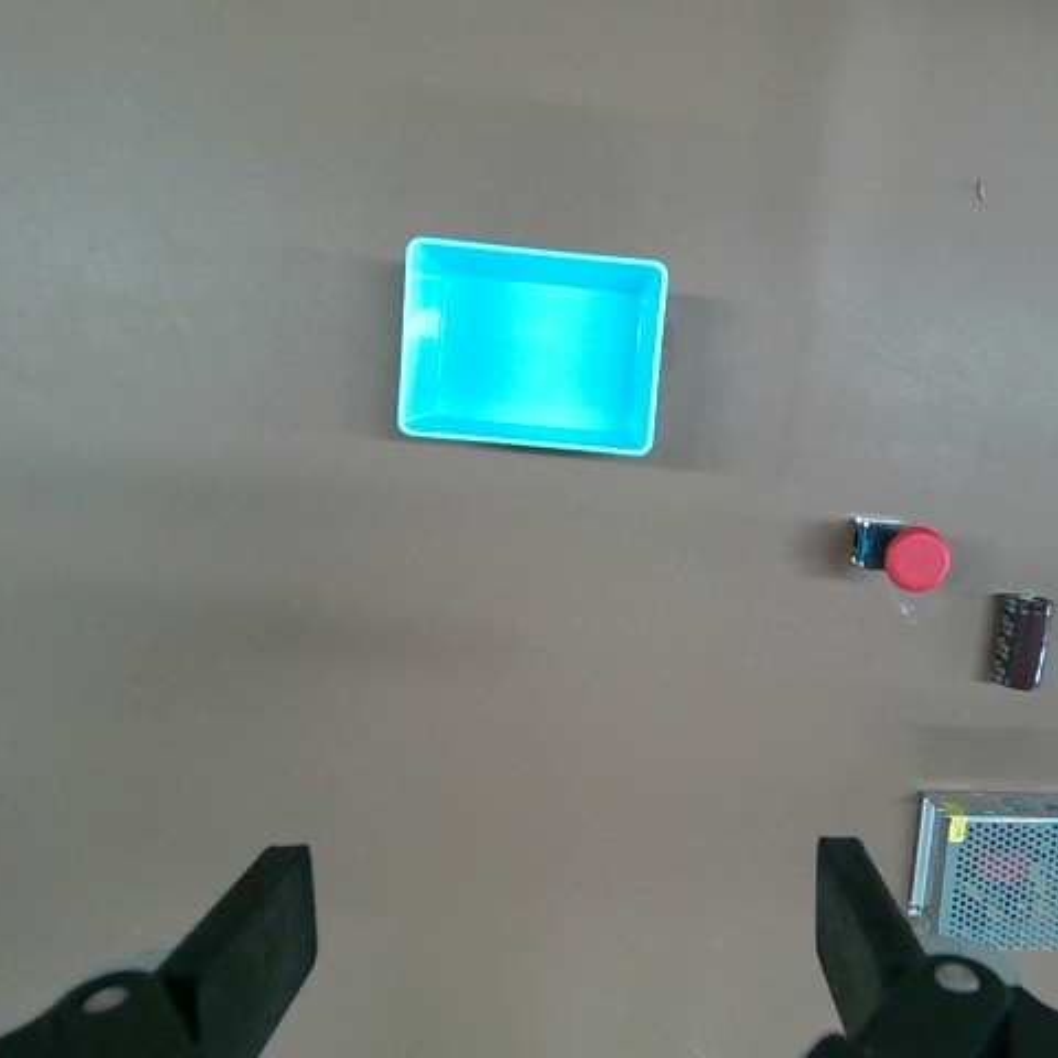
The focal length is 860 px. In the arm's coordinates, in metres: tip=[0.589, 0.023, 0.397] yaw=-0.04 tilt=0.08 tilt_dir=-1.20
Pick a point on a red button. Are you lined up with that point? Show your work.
Red button: at (918, 552)
Where the gripper would land: (588, 532)
Offset right in the image ≈ 0.196 m
Offset up in the image ≈ -0.005 m
Image right, in the arm's axes = (cos(yaw), sin(yaw)) = (cos(-0.04), sin(-0.04)) = (0.999, -0.040)
Image up, in the arm's axes = (-sin(yaw), cos(yaw)) = (0.040, 0.999)
Move = offset right × image right + offset up × image up = 0.196 × (0.999, -0.040) + (-0.005) × (0.040, 0.999) = (0.196, -0.013) m
Target = tip + move = (0.589, 0.023) + (0.196, -0.013) = (0.785, 0.010) m
Length of the move = √(0.196² + (-0.013)²) = 0.196 m
Lined up (within 0.02 m)? 0.196 ≥ 0.02, so no
